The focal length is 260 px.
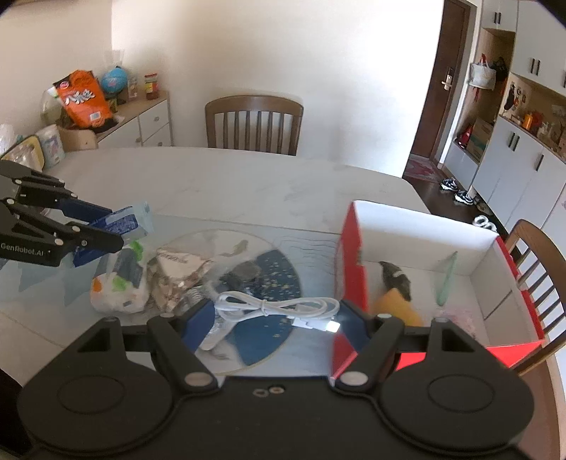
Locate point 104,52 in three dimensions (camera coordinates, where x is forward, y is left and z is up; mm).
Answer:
(805, 828, 917)

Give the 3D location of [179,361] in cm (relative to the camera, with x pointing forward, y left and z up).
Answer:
(6.2, 2.6, -3.1)

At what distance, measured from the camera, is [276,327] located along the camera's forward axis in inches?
11.90

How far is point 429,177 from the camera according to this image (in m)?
2.242

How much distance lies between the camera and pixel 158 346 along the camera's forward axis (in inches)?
2.70

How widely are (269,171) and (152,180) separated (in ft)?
0.844

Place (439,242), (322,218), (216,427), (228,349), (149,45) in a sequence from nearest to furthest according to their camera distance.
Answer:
(216,427), (228,349), (439,242), (322,218), (149,45)

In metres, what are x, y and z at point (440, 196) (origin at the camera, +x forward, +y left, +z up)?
(2.025, -1.467, 0.428)

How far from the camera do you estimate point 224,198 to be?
1.580 ft

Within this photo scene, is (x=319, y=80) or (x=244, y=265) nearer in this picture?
(x=244, y=265)

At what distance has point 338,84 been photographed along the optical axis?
0.980 meters

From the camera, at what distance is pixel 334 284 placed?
356mm

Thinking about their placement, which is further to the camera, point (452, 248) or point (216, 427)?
point (452, 248)

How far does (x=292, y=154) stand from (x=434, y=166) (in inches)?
83.75

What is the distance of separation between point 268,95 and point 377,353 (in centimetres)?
114.7

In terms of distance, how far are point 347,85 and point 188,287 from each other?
108.2 centimetres

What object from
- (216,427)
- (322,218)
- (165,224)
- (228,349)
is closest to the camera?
(216,427)

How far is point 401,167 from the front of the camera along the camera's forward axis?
1218mm

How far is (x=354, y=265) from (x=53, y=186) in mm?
312

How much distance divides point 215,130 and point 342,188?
780 millimetres

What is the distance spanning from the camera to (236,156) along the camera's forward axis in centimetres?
60.6

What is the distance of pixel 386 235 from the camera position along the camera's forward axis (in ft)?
1.147
